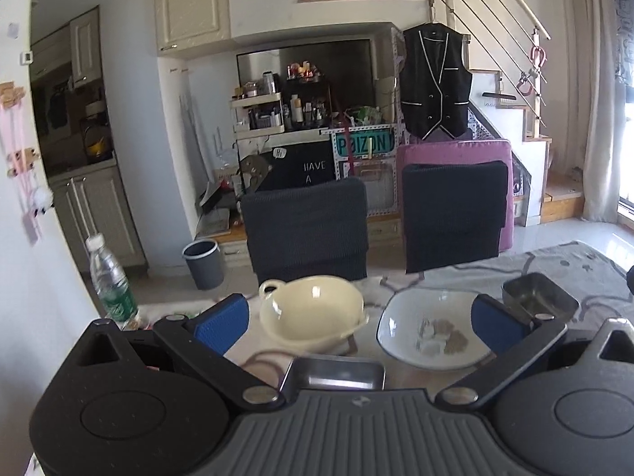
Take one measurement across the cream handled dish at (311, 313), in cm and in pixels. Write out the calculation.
Real span ≈ 18.0 cm
Edges: (259, 319), (363, 310)
Span in pixels = √((363 - 259)² + (319 - 310)²) = 104 px
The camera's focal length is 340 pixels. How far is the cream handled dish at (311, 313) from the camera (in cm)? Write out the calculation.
Distance = focal length · real span / span in pixels = 340 · 18.0 / 104 = 58.8 cm
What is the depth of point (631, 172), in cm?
225.9
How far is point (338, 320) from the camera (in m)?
0.587
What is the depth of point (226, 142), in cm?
242.2
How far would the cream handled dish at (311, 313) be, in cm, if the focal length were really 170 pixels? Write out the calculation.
Distance = focal length · real span / span in pixels = 170 · 18.0 / 104 = 29.4 cm
